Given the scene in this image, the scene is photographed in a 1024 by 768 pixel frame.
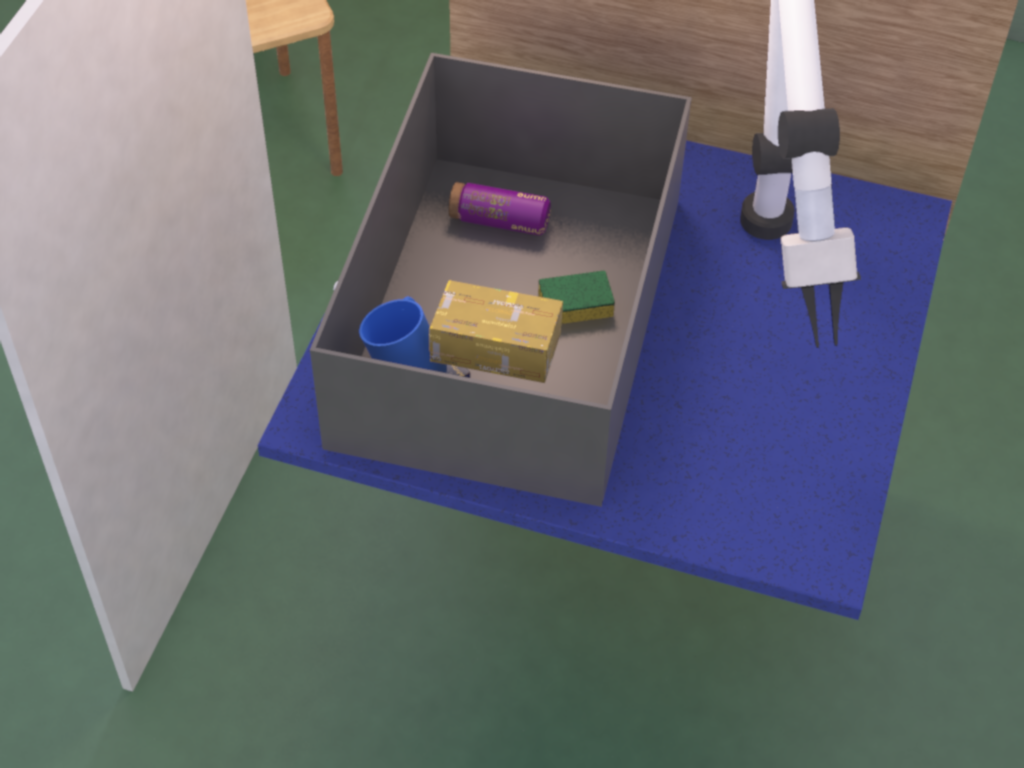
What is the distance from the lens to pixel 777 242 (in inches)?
103.95

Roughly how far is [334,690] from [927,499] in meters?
1.257

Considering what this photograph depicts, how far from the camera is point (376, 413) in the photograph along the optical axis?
2286 mm

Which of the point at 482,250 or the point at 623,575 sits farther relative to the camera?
the point at 623,575

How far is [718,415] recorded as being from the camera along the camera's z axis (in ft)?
7.974

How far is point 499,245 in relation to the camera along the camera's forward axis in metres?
2.625

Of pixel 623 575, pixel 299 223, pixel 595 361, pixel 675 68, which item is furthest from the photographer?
pixel 299 223

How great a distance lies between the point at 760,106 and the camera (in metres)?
2.778

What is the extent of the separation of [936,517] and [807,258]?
4.358 feet

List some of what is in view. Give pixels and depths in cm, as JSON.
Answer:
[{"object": "mug", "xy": [399, 335], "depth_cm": 235.6}, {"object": "jar", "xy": [500, 208], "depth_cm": 260.2}]

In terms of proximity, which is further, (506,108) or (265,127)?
(265,127)

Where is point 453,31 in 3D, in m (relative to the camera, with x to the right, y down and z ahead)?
(-0.098, -0.594, 2.861)

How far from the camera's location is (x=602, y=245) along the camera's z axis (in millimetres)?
2628

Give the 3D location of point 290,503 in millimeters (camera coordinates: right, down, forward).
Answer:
(-448, 241, 3434)

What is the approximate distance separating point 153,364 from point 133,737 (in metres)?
0.726

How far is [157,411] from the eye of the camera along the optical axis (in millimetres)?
2942

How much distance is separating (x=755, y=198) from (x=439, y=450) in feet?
2.220

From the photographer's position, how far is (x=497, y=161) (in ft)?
8.893
